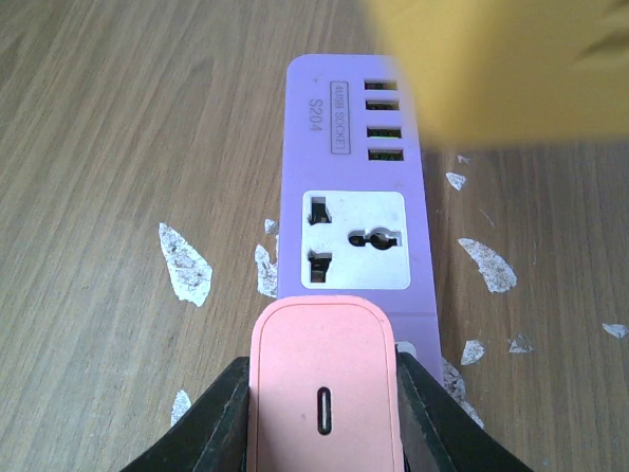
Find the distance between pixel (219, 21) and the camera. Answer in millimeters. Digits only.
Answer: 209
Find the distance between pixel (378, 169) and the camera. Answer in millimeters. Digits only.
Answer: 142
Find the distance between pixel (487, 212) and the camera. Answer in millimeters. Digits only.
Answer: 172
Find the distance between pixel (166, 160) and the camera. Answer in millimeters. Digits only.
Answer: 176
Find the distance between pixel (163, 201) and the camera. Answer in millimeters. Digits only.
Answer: 169
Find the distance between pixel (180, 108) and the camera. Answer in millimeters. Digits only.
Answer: 187
